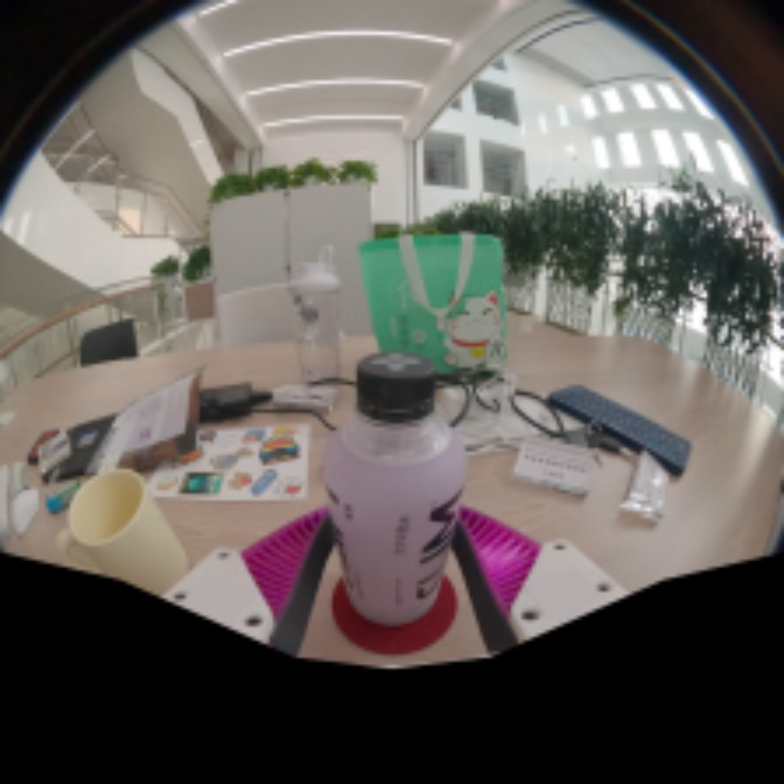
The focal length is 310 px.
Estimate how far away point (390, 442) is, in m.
0.096
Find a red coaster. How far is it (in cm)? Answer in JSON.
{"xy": [376, 638], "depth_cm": 14.6}
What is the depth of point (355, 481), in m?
0.095
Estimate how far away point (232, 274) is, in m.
2.459
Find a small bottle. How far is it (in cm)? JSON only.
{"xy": [397, 470], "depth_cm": 9.3}
